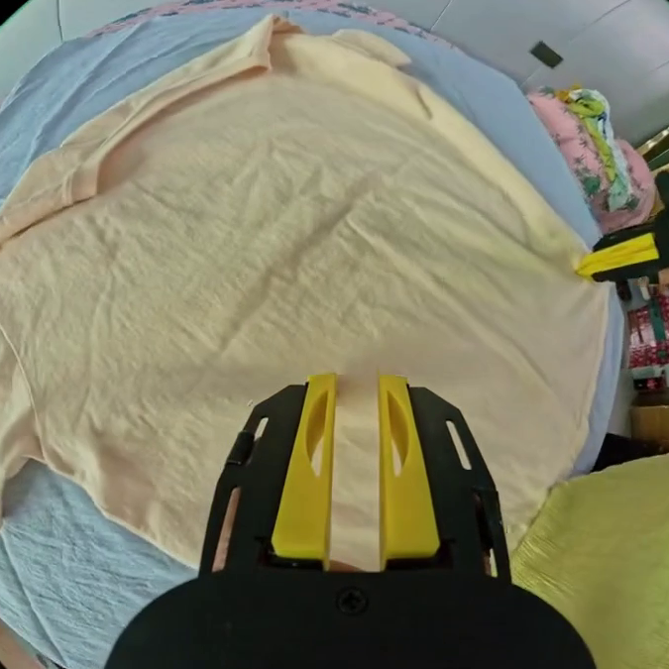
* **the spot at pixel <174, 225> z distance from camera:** 19.7 centimeters
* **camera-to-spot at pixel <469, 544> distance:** 5.1 centimeters
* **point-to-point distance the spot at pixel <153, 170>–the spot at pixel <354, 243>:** 19.4 centimeters
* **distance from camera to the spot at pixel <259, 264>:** 20.1 centimeters
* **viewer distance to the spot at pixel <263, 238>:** 20.8 centimeters
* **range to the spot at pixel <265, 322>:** 19.3 centimeters
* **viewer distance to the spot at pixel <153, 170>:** 20.2 centimeters
